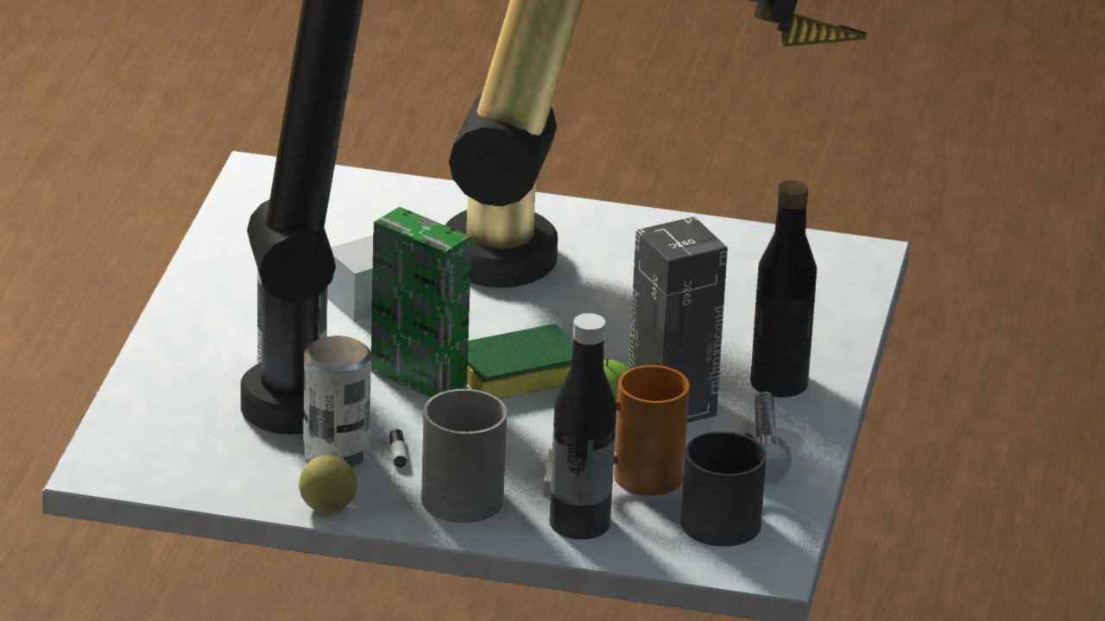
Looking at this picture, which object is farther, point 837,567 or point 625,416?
point 837,567

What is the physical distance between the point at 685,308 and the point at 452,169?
1.204ft

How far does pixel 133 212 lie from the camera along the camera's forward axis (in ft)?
20.60

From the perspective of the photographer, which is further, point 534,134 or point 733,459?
point 534,134

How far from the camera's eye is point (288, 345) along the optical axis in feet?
15.02

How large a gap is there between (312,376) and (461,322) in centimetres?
20.9

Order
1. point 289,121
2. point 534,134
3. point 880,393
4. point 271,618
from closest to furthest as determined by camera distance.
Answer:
point 289,121
point 534,134
point 271,618
point 880,393

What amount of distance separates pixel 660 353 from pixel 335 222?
0.53 metres

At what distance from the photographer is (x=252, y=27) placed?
22.178 ft

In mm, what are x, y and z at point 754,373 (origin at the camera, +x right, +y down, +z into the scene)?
(208, 65, 4711)

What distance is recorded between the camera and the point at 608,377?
461.8cm

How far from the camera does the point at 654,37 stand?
6778 mm

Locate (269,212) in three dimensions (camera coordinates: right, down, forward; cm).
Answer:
(-27.9, -9.7, 452.2)

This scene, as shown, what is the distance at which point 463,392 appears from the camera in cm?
450.1

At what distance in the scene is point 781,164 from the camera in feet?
21.20

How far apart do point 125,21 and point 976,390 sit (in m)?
1.52

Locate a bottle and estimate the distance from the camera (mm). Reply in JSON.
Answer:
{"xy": [785, 300], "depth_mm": 4646}

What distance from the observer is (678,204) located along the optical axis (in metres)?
6.35
